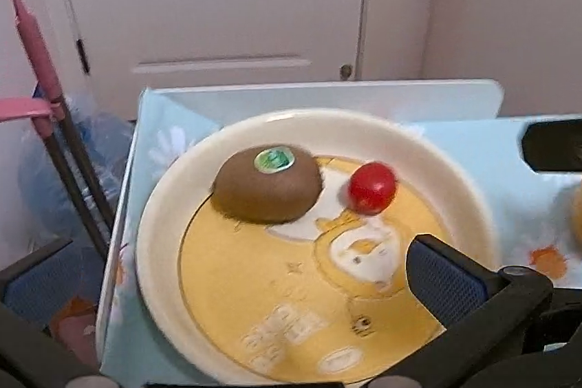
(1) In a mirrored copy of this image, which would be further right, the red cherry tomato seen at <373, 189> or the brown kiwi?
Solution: the brown kiwi
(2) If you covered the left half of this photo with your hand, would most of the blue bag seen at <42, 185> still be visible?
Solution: no
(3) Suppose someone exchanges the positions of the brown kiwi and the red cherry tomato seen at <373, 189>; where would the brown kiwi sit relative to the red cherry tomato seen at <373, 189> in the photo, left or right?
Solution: right
